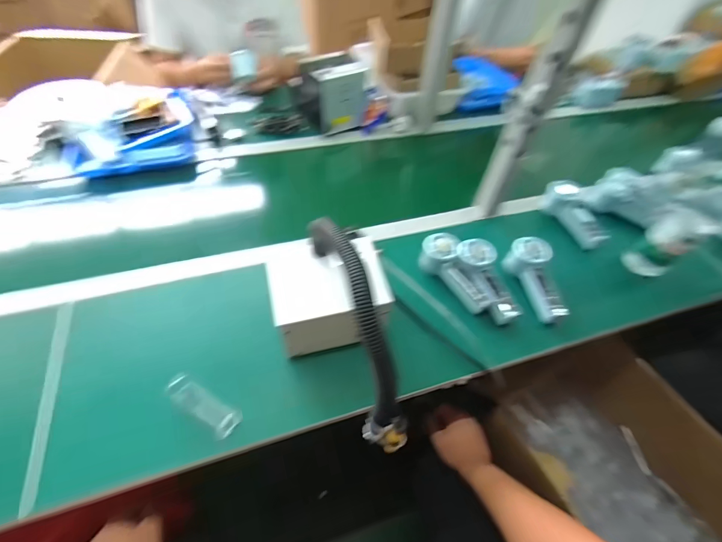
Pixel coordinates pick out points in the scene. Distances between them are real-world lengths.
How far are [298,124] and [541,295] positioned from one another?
709mm

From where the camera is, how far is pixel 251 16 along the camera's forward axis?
4.090 ft

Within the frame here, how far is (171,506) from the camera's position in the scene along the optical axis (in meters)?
0.66

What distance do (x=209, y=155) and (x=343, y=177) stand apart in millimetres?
408

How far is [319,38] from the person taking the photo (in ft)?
5.17

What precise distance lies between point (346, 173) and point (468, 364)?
76.4cm

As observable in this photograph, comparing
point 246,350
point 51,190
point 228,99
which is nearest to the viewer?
point 246,350

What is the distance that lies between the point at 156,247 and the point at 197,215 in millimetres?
400

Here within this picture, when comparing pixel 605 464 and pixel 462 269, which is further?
pixel 605 464

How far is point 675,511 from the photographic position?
2.599 feet

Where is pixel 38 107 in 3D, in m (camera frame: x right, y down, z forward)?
(-0.793, -0.402, 0.859)

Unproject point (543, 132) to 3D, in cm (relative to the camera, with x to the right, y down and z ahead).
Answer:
(77.9, -59.1, 149.5)

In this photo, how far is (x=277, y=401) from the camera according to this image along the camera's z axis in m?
0.58

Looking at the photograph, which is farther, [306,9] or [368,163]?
[306,9]

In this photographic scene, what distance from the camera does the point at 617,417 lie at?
834mm

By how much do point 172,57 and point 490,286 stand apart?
137.0cm

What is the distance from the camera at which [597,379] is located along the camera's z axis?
0.83 meters

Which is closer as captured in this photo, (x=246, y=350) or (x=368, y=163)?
(x=246, y=350)

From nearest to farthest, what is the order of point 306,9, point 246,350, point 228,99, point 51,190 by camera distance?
point 246,350 < point 51,190 < point 228,99 < point 306,9

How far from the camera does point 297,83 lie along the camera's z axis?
918 millimetres

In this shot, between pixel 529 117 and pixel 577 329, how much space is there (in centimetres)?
59.0

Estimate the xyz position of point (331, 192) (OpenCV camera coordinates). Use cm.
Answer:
(-9.9, -26.2, 116.6)

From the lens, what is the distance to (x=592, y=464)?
2.794 ft
